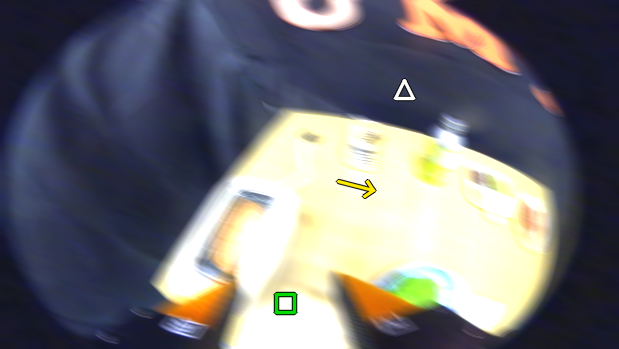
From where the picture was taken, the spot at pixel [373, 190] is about 44.1 cm away.
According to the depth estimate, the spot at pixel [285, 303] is 28.6 cm from the camera.
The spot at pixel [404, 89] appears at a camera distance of 55.1 cm.
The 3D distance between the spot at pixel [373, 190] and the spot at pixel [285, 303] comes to 33.3 cm.
